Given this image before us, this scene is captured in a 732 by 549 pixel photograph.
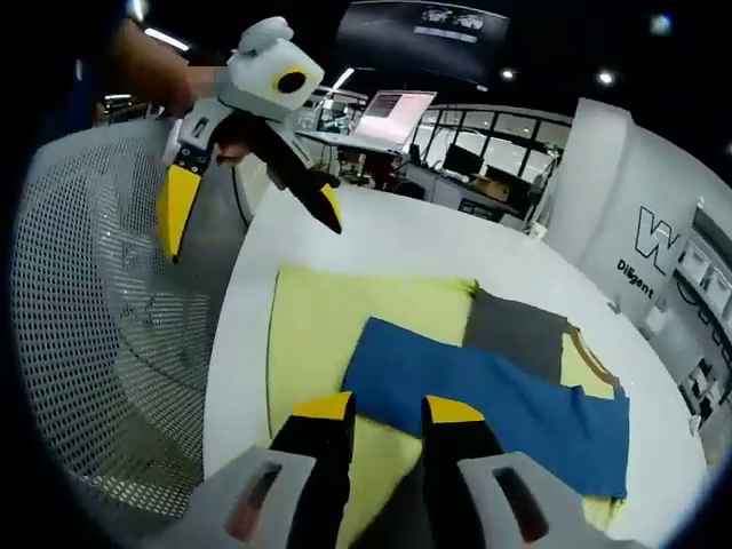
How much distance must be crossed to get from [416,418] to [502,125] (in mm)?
4878

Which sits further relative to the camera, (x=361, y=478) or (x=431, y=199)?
(x=431, y=199)

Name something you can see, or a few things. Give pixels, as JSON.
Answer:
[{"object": "blue band", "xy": [492, 400]}]

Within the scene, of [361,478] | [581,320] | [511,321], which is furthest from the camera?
[581,320]

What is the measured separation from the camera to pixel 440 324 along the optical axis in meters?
0.23

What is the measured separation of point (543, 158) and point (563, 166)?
1129mm

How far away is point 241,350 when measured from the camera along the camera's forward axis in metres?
0.14

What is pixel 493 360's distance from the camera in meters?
0.20

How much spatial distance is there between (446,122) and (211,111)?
6033mm

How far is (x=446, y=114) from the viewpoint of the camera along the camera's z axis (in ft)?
14.86

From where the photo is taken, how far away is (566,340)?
0.28 m

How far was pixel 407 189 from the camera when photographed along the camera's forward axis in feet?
8.82

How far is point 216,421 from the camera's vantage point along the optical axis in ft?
0.32

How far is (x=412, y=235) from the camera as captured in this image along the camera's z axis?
42.8 cm

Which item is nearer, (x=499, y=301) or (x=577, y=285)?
(x=499, y=301)

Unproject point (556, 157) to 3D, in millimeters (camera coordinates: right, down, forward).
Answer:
(1922, -1411, 1817)

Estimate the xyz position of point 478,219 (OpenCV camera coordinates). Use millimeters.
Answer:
(369, -253, 824)

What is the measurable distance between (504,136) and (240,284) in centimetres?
469.7
